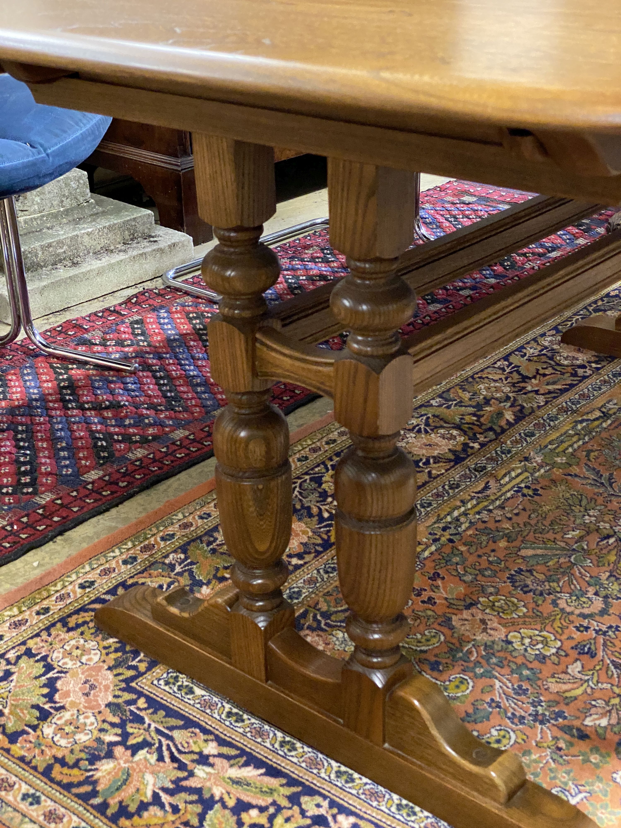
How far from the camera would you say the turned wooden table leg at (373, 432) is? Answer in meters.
1.60 m

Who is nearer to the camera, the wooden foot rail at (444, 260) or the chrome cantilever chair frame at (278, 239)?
the wooden foot rail

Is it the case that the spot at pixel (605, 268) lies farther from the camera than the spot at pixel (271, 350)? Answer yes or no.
yes

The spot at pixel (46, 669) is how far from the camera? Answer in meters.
1.87 m

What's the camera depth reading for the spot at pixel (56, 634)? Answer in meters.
1.92 m

